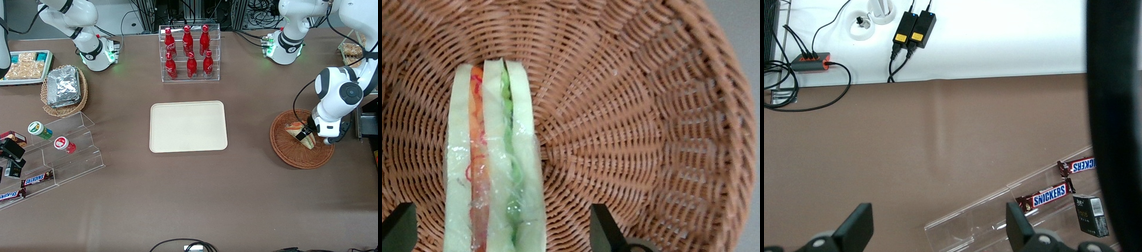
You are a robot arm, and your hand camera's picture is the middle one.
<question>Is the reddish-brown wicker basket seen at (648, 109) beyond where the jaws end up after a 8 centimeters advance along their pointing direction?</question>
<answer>nope</answer>
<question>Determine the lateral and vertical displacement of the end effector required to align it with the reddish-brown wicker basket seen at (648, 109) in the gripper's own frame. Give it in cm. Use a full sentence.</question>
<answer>You point straight at the reddish-brown wicker basket seen at (648, 109) after moving 10.2 centimeters right and 4.5 centimeters up.</answer>
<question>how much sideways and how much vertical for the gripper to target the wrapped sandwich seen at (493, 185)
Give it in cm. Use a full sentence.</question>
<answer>The end effector points straight at the wrapped sandwich seen at (493, 185) after shifting 0.5 centimeters left and 1.8 centimeters up.</answer>
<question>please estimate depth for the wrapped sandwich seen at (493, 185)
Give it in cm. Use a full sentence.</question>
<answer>In this image, the depth of the wrapped sandwich seen at (493, 185) is roughly 14.8 centimeters.</answer>
